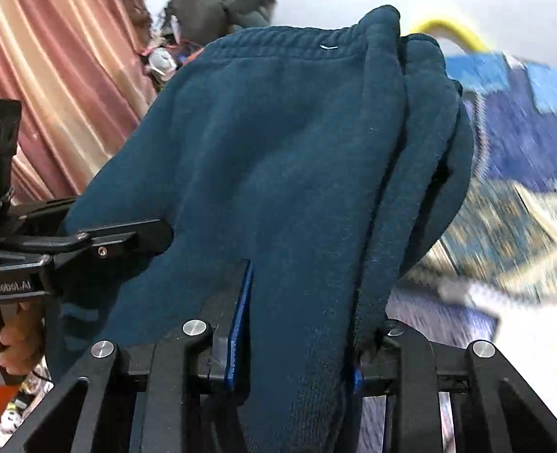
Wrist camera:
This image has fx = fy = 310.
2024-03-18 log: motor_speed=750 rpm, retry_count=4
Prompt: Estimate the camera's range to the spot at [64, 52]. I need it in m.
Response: About 1.17 meters

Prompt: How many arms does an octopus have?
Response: An octopus has eight arms.

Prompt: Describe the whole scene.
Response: A dark teal cloth with a stitched band along its top is held up in front of the camera by black grippers. Behind it are a patchwork-patterned cover in blue and white and a shiny pinkish curtain. Part of a person's hand shows at the left edge.

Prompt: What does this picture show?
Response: It shows a dark teal piece of fabric held up by black grippers, with patterned bedding behind it.

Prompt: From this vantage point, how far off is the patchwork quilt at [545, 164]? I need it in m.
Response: About 0.33 meters

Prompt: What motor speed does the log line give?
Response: The log line gives a motor speed of 750 rpm.

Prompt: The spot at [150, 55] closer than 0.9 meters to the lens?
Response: No

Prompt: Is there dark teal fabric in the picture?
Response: Yes, a large piece of dark teal fabric is in the picture.

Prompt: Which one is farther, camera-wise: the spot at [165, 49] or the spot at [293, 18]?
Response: The spot at [165, 49]

